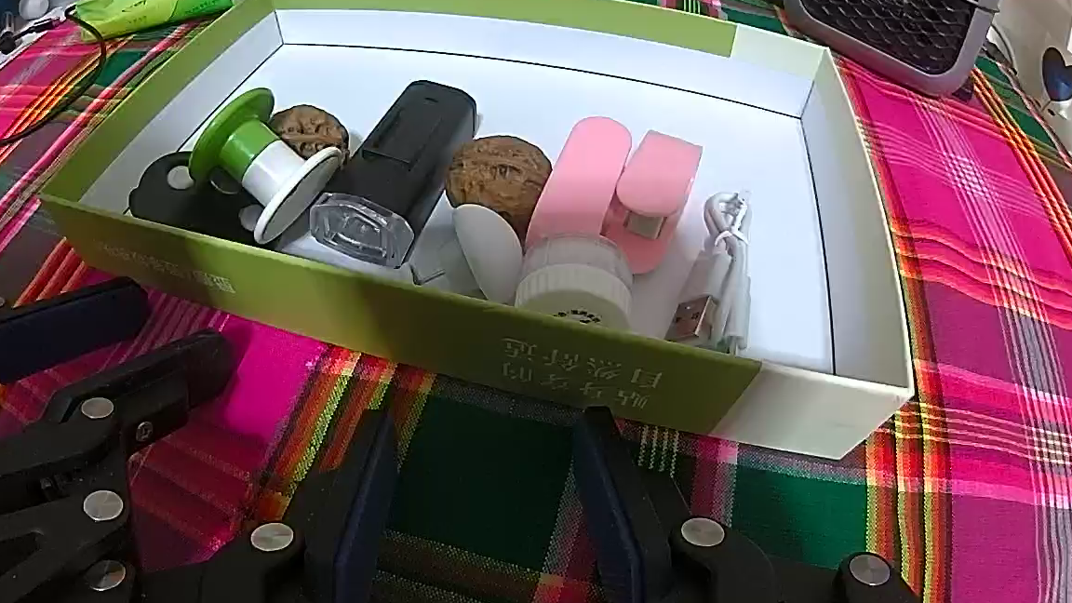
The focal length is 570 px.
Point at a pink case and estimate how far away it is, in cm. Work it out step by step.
Location: (583, 177)
Edge pixels: (549, 176), (613, 199)
Apparent span = sqrt((613 - 549)^2 + (199 - 176)^2) = 68 px
True span: about 1.8 cm
Distance from the camera = focal length * true span / apparent span = 570 * 1.8 / 68 = 15.1 cm
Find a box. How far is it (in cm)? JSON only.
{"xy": [542, 60], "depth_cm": 22.0}
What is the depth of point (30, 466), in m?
0.072
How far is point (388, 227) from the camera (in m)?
0.150
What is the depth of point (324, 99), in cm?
21.7
